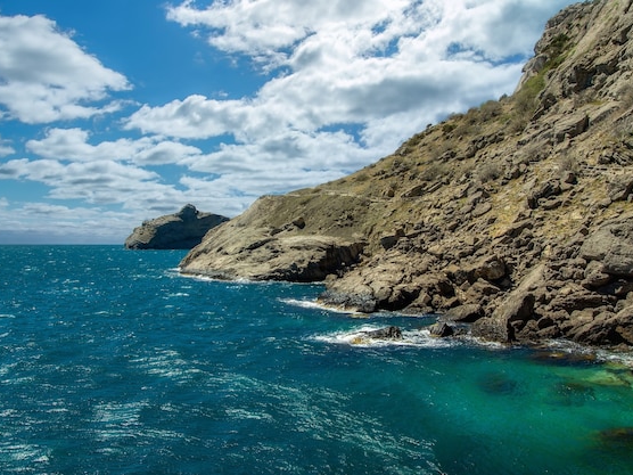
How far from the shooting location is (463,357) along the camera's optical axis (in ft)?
98.2

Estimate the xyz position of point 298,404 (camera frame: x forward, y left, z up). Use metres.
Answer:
(23.21, 0.85, -8.12)

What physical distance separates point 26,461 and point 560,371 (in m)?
25.5

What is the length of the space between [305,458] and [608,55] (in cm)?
5865

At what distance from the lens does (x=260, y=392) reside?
82.6 feet

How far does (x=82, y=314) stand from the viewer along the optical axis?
49.6 meters

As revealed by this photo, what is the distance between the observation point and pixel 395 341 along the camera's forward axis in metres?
34.4

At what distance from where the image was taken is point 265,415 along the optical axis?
22039mm

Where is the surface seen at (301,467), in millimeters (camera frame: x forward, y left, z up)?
(17256, 552, -8300)

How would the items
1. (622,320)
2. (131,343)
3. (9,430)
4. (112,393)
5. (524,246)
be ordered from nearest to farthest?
(9,430)
(112,393)
(622,320)
(131,343)
(524,246)

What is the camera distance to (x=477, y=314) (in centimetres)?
3943

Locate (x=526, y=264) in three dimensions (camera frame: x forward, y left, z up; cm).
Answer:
(4167, -1839, -239)

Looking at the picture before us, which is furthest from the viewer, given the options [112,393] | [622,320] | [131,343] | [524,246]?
[524,246]

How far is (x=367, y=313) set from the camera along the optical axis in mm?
46048

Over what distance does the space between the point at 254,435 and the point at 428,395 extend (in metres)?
9.21

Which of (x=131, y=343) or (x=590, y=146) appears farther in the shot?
(x=590, y=146)

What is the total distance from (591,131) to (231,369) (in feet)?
142

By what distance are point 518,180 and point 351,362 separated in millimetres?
34698

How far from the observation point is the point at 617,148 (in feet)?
142

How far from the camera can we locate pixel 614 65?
53.9 meters

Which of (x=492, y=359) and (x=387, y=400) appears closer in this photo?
(x=387, y=400)

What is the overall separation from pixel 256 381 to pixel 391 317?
19671mm

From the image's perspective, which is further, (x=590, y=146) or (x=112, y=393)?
(x=590, y=146)
